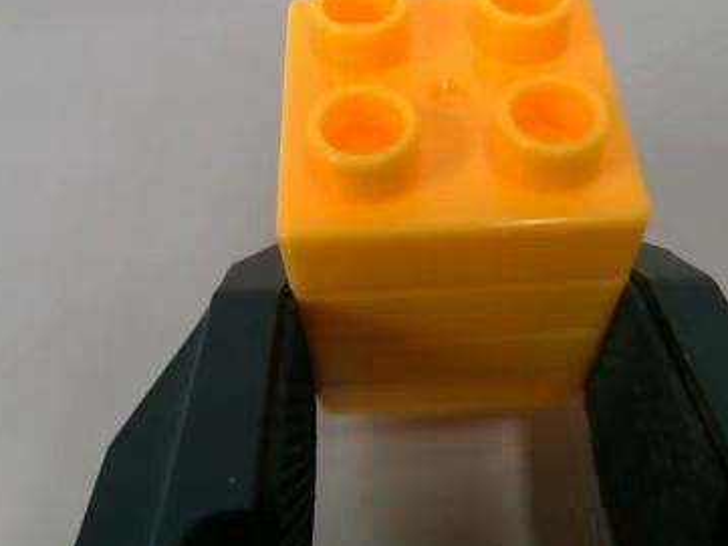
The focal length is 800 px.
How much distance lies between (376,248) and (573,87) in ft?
0.075

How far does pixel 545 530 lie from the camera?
0.304ft

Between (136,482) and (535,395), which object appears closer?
(136,482)

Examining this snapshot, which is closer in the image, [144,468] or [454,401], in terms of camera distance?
[144,468]

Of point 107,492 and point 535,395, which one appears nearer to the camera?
point 107,492

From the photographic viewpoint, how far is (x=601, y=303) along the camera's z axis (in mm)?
76

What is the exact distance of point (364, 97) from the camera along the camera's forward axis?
0.071 metres

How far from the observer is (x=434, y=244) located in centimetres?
6.9

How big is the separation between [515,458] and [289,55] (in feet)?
0.176

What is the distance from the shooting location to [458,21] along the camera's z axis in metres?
0.081

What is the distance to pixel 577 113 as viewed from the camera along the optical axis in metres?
0.071

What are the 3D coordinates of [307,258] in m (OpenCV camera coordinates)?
(-0.005, -0.001, 0.071)

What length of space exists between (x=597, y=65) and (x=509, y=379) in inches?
1.43

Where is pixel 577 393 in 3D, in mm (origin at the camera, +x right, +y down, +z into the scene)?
(25, 14, 94)

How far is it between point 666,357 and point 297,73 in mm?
44

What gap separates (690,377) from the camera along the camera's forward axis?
0.065 metres

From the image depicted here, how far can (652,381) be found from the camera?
0.231ft

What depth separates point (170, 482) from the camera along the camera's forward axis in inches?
2.40

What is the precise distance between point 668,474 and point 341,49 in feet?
0.159

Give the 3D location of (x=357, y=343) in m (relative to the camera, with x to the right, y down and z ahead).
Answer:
(-0.001, 0.007, 0.083)
